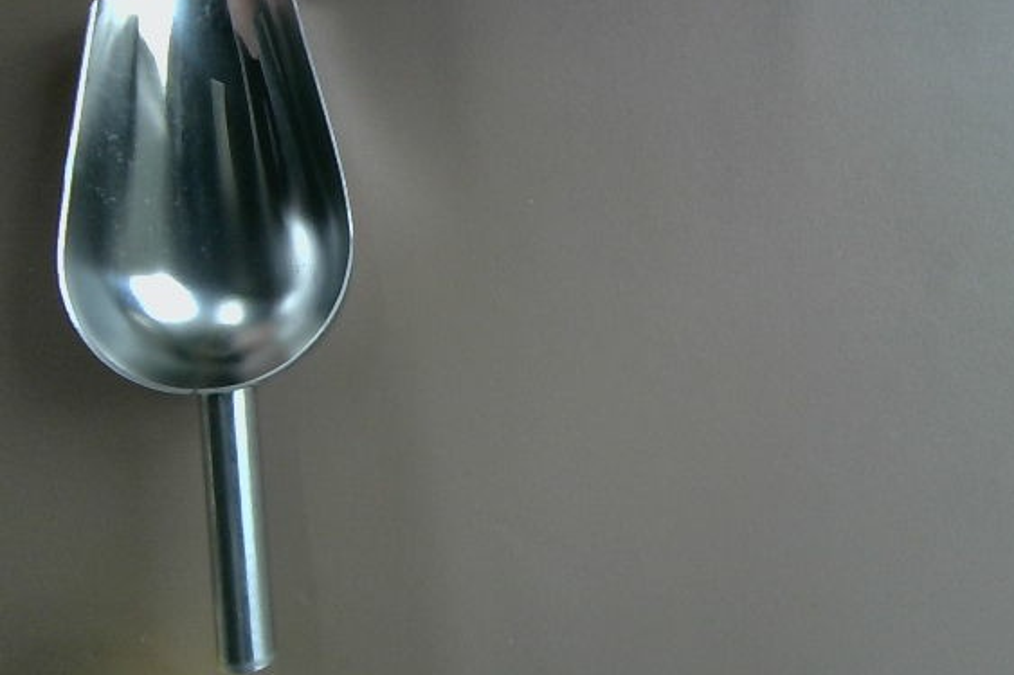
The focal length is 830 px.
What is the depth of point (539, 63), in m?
0.316
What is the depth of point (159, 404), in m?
0.325
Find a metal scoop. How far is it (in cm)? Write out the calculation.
Position in the image: (206, 245)
Opposite edges: (74, 324), (326, 324)
Size in the image = 326 - 74 = 252 px
Actual size: about 8.2 cm
Depth = focal length * actual size / size in the image = 830 * 8.2 / 252 = 27.0 cm
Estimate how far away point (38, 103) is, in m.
0.309
